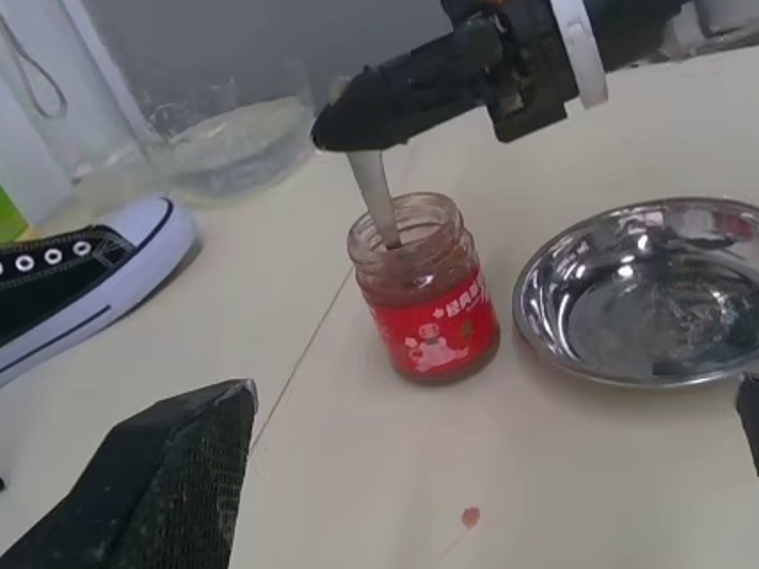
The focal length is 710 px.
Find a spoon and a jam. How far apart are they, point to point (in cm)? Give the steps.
Spoon: pixel (375, 192), depth ≈ 29.8 cm
Jam: pixel (427, 290), depth ≈ 31.2 cm
Difference in the image plane ≈ 4.6 cm
Depth difference = 31.2 − 29.8 = 1.4 cm
Straight-line distance = √(difference in the image plane² + depth difference²) = √(4.6² + 1.4²) = 4.8 cm
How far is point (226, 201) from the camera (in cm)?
61.8
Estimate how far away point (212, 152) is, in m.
0.59
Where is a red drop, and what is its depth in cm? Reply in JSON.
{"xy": [471, 518], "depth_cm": 28.4}
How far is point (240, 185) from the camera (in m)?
0.61
